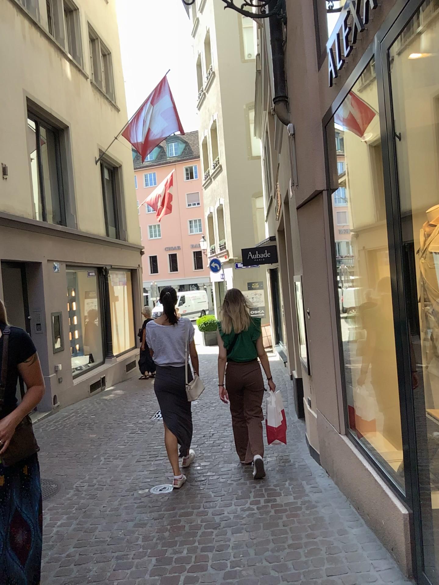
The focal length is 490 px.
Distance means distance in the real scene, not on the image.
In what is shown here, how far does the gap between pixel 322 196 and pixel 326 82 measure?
0.75 metres

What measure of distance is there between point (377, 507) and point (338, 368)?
1.11m

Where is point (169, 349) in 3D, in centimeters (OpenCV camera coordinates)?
(-43, 50, 412)

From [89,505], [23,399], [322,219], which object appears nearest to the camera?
[23,399]

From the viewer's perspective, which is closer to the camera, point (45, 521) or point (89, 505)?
point (45, 521)

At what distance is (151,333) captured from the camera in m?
4.16

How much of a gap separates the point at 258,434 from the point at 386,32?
3093mm

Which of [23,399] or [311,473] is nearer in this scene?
[23,399]

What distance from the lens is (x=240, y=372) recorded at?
4246 millimetres

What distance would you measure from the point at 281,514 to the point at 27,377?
190cm

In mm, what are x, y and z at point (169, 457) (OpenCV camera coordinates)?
(-437, 1420, 4176)

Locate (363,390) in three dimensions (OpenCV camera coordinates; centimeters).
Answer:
(127, 89, 435)

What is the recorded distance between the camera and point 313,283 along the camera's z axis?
3.66 m

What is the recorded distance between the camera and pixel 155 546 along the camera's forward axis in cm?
298

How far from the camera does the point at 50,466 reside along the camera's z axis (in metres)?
4.91

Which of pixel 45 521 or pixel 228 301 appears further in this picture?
pixel 228 301

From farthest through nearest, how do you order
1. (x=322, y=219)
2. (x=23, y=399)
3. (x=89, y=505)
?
(x=89, y=505) > (x=322, y=219) > (x=23, y=399)

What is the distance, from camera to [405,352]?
2141 millimetres

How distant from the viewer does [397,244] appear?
2129mm

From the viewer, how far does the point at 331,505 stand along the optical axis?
127 inches

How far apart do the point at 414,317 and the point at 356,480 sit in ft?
4.49

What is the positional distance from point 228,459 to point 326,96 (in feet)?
10.7

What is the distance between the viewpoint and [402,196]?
210 cm
